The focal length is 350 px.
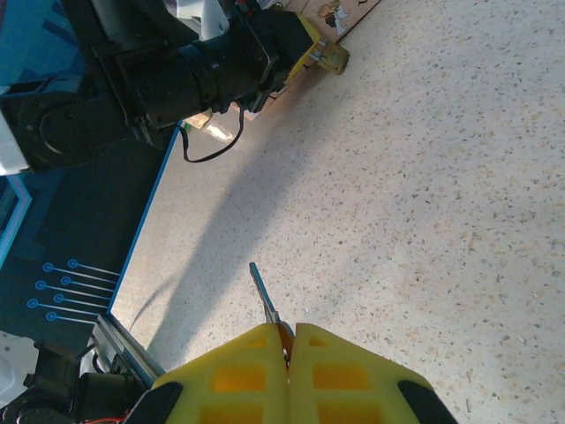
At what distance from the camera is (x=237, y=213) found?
43.6 cm

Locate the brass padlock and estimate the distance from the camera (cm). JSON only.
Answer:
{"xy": [334, 59], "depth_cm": 36.6}

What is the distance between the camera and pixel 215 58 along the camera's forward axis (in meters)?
0.294

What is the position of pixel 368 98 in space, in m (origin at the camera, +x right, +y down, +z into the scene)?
(0.080, -0.110, 0.324)

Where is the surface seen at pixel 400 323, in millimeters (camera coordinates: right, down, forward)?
(75, 70, 222)

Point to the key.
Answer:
[264,297]

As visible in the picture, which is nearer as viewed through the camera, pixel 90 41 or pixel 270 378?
pixel 270 378

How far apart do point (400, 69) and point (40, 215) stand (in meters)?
0.712

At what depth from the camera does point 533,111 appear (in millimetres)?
206

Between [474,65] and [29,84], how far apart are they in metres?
0.345

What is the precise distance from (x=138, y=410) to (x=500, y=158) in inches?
9.09

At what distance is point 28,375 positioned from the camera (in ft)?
1.239

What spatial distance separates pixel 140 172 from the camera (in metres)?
0.801

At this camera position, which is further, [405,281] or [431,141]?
[431,141]

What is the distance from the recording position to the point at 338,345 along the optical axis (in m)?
0.076

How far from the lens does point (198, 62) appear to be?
0.288 metres

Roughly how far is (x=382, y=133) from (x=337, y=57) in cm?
12.5

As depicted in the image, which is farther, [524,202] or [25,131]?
[25,131]

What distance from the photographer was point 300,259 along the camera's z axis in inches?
12.47
